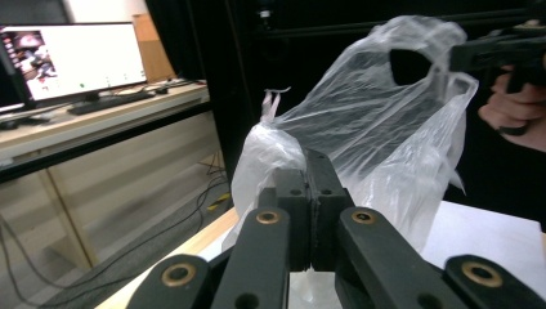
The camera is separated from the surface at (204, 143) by 209.8 centimeters.
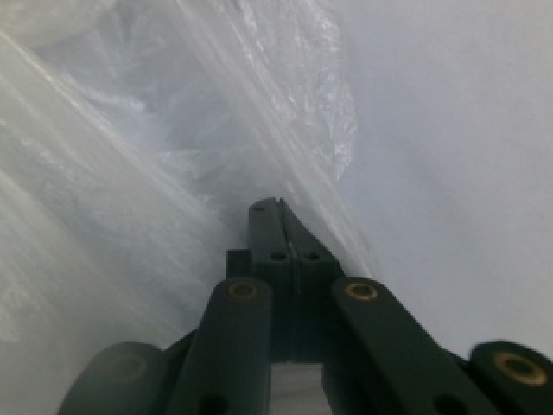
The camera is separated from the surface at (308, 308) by 8.0 centimeters.
